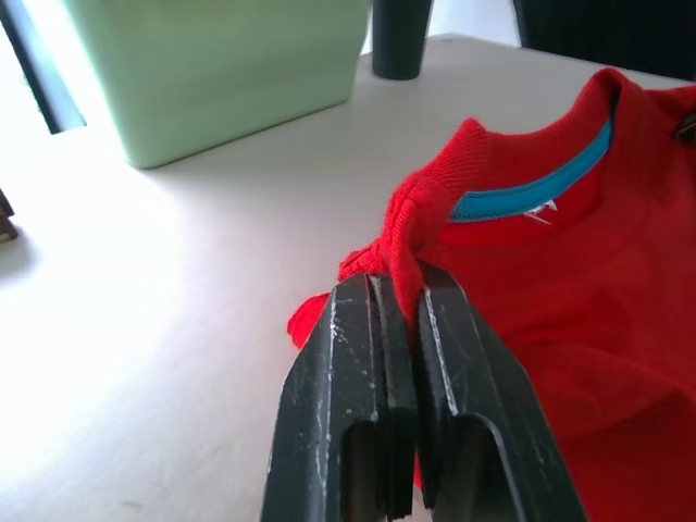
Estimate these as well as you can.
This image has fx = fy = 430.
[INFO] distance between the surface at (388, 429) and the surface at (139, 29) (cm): 25
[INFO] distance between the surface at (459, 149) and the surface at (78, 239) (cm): 23
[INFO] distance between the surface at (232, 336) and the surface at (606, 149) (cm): 16
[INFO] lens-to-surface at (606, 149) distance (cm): 16
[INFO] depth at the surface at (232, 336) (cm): 18
